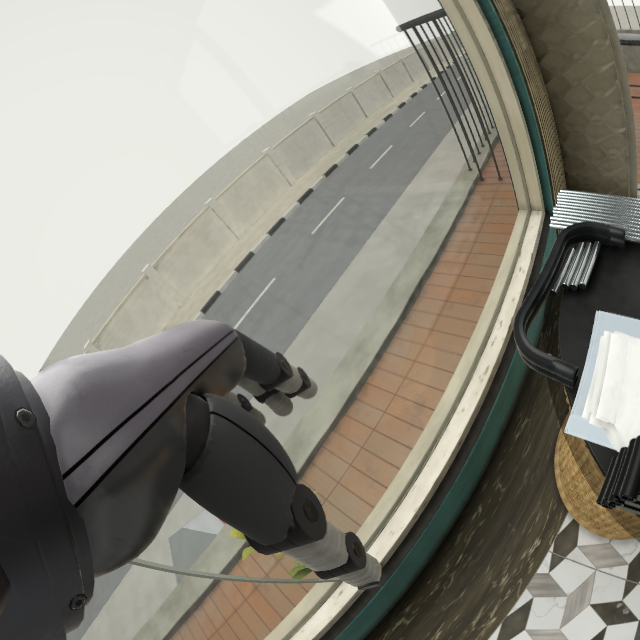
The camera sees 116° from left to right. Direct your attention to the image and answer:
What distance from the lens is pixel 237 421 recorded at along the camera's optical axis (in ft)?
0.246

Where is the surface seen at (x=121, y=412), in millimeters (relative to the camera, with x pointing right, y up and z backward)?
(-37, -17, -49)

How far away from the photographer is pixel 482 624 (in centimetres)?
45.8

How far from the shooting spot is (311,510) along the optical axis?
8.8cm

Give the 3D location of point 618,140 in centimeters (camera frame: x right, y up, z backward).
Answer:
(120.2, 72.3, -71.2)

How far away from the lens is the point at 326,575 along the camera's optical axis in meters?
0.093

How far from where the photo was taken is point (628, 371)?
9.52 inches

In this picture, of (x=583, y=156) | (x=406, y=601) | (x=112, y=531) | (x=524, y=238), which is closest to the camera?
(x=112, y=531)

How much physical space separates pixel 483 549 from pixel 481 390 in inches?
18.05

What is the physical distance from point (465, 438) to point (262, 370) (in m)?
0.651

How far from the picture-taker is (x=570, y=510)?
52.0 centimetres

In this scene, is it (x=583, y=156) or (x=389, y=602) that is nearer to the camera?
(x=389, y=602)

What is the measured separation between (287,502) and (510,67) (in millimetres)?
1030

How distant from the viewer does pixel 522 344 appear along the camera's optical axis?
0.336m

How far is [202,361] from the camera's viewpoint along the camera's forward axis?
0.086 m

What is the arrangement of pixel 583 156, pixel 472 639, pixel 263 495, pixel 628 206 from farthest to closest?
pixel 583 156 → pixel 472 639 → pixel 628 206 → pixel 263 495

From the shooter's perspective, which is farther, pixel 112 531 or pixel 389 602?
pixel 389 602

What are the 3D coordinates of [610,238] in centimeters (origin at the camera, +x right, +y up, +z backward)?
(45.9, 12.9, -33.8)

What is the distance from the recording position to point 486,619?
463 mm

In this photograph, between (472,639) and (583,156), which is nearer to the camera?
(472,639)

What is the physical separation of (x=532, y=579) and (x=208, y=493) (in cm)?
92.6

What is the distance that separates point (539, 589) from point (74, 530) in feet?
3.157

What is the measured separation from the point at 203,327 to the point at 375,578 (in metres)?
0.123
